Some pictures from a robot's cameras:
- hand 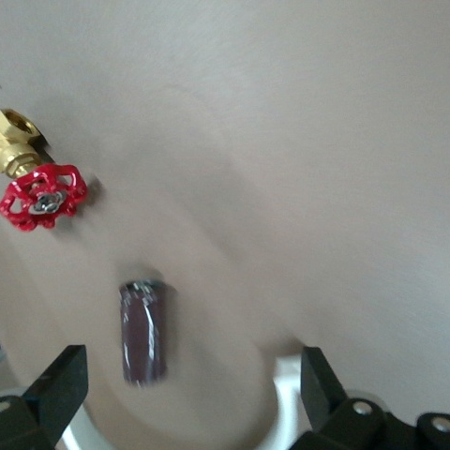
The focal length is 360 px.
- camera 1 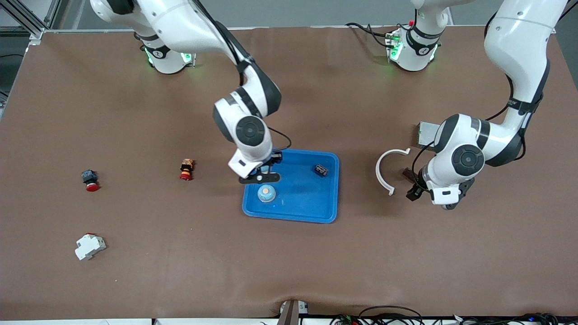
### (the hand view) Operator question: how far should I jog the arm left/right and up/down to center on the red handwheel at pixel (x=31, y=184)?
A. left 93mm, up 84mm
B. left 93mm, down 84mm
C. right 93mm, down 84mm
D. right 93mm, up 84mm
A

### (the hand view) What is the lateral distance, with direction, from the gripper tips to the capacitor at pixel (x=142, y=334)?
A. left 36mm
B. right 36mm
A

